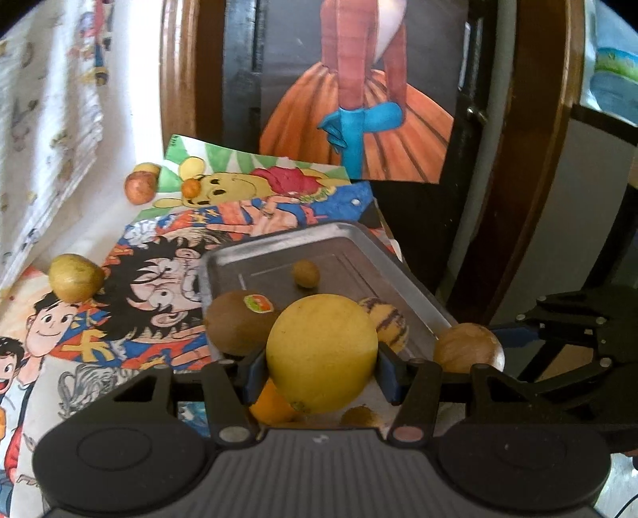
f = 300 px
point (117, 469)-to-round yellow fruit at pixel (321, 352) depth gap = 8.1 centimetres.
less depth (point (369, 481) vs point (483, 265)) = Point (369, 481).
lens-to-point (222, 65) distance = 59.0 centimetres.
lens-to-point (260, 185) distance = 52.6 centimetres.
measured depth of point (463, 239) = 104.5 centimetres.
